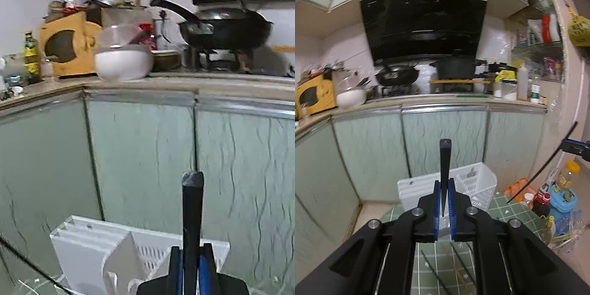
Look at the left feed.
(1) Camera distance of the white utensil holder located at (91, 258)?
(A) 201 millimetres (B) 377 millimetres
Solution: B
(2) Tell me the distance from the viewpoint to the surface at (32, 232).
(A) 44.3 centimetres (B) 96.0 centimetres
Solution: B
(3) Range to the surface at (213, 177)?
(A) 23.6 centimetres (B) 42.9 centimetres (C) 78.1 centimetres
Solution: C
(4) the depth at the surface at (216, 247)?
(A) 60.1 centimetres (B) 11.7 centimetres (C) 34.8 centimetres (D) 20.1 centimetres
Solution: C
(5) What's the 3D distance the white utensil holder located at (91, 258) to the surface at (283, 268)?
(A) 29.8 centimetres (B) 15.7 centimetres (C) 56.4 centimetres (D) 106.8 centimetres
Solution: C
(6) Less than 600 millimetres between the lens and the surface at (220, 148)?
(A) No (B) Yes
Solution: A
